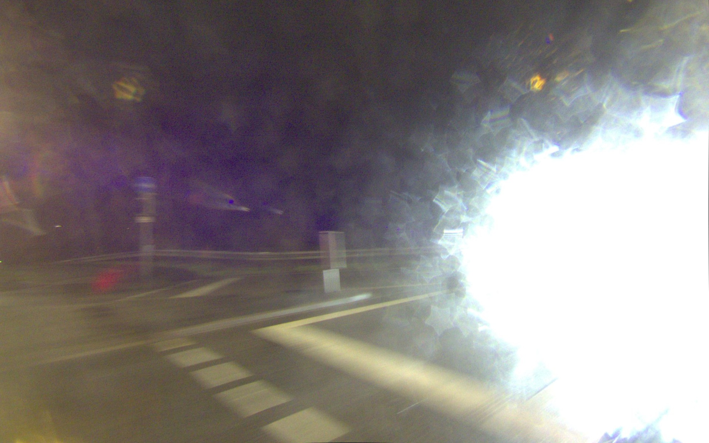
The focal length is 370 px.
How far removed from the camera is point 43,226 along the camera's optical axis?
3202 centimetres

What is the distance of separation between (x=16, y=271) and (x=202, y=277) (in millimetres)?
11375

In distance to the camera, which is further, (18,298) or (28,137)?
(28,137)

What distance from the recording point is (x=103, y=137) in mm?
21027

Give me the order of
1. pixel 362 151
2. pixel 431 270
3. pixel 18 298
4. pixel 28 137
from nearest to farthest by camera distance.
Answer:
pixel 18 298 → pixel 431 270 → pixel 28 137 → pixel 362 151

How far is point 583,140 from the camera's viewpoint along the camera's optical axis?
258 ft

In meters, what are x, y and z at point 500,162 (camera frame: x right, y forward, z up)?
(12.90, 31.37, 4.46)

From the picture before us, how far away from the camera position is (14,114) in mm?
23021

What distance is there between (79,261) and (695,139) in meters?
71.7

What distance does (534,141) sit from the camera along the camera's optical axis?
31369 mm

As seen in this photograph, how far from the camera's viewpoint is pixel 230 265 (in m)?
15.1

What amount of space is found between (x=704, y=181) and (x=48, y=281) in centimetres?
6156

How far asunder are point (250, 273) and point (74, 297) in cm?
559

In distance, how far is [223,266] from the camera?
49.4 ft

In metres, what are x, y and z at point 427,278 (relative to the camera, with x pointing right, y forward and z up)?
(2.14, 10.06, -1.61)

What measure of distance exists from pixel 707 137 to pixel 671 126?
4421 mm

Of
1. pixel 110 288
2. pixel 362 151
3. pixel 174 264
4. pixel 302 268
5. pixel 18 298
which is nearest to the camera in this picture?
pixel 18 298

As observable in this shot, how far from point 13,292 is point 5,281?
472cm

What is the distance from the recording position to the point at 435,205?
39242 mm

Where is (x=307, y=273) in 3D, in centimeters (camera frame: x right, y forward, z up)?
(-159, 1380, -205)

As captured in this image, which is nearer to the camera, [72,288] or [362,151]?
[72,288]

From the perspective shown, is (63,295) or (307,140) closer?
(63,295)

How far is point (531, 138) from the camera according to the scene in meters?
33.7
